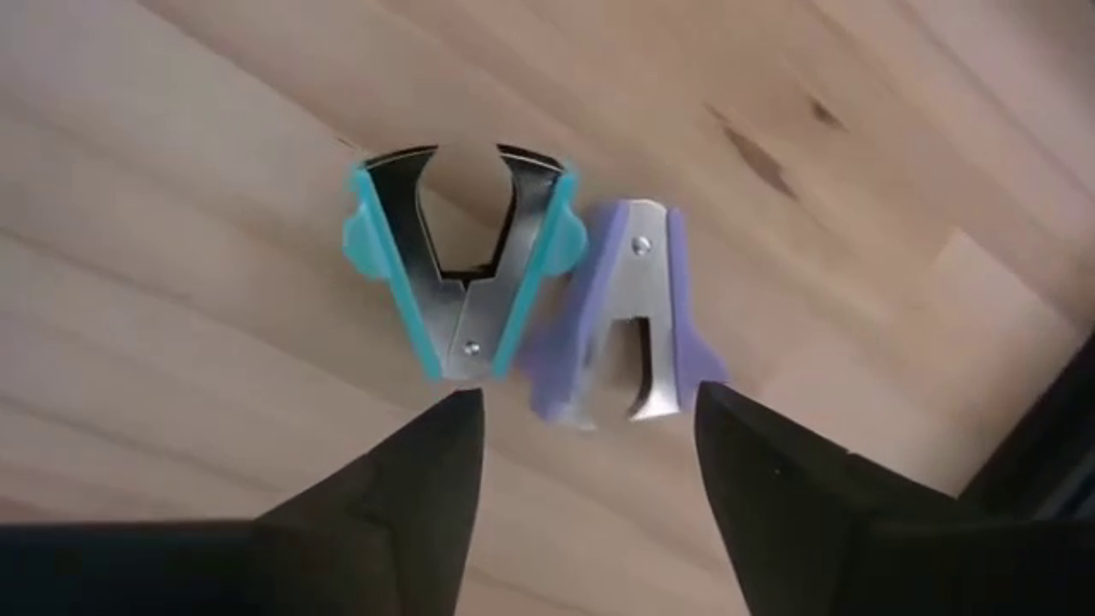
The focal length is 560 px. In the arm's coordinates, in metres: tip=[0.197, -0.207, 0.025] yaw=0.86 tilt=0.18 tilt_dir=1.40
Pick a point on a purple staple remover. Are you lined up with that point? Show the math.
Purple staple remover: pixel (628, 283)
Spot straight below the gripper: (572, 364)
Gap right in the image ≈ 0.013 m
Gap up in the image ≈ 0.018 m
Image right, in the arm's axes = (cos(yaw), sin(yaw)) = (cos(0.86), sin(0.86)) = (0.652, 0.758)
Image up, in the arm's axes = (-sin(yaw), cos(yaw)) = (-0.758, 0.652)
Move = gap right · image right + gap up · image up = 0.013 · (0.652, 0.758) + 0.018 · (-0.758, 0.652) = (-0.005, 0.022) m
New position = tip + move = (0.197, -0.207) + (-0.005, 0.022) = (0.192, -0.185) m
Length of the move = √((-0.005)² + 0.022²) = 0.023 m
Lined up (within 0.02 m)? 0.023 ≥ 0.02, so no
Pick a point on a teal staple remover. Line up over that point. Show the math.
Teal staple remover: pixel (466, 308)
Spot straight below the gripper: (572, 364)
Gap right in the image ≈ -0.024 m
Gap up in the image ≈ 0.015 m
Image right, in the arm's axes = (cos(yaw), sin(yaw)) = (cos(0.86), sin(0.86)) = (0.652, 0.758)
Image up, in the arm's axes = (-sin(yaw), cos(yaw)) = (-0.758, 0.652)
Move = gap right · image right + gap up · image up = -0.024 · (0.652, 0.758) + 0.015 · (-0.758, 0.652) = (-0.027, -0.008) m
New position = tip + move = (0.197, -0.207) + (-0.027, -0.008) = (0.170, -0.215) m
Length of the move = √((-0.027)² + (-0.008)²) = 0.028 m
Lined up before moving (within 0.02 m)? 0.028 ≥ 0.02, so no
